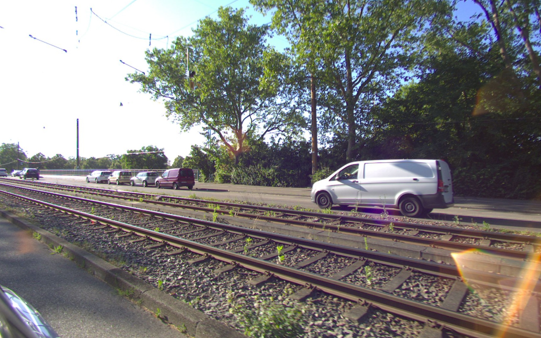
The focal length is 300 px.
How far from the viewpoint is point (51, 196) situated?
15.9m

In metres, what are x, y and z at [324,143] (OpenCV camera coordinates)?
(5.03, -2.32, 28.23)

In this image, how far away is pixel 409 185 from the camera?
9.81 metres

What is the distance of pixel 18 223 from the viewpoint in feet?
25.1

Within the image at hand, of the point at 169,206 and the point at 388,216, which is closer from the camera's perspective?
the point at 388,216

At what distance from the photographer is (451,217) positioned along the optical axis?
9207 millimetres

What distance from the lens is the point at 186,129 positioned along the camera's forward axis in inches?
1272

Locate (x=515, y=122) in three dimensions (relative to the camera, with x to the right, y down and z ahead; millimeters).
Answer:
(12801, -2371, 15791)

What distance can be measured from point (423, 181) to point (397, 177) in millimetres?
819

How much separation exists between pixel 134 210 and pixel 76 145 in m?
61.6

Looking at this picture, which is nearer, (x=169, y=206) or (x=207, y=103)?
(x=169, y=206)

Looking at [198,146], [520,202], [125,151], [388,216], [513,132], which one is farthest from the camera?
[125,151]

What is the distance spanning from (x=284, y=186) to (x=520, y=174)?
49.4 feet

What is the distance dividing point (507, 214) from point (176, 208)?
12250mm

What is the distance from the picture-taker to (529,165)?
15716 mm

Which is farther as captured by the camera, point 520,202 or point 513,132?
point 513,132

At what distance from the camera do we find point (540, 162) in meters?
14.5

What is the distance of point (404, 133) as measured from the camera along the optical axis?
1863cm

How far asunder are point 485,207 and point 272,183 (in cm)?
1831

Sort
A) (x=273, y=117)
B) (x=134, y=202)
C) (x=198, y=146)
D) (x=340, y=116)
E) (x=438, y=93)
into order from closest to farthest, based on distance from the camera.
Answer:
(x=134, y=202), (x=438, y=93), (x=340, y=116), (x=198, y=146), (x=273, y=117)

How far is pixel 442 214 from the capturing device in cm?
918

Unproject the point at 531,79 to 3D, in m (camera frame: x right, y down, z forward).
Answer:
(15.57, -5.22, 18.03)

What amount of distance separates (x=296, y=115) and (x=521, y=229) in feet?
92.8
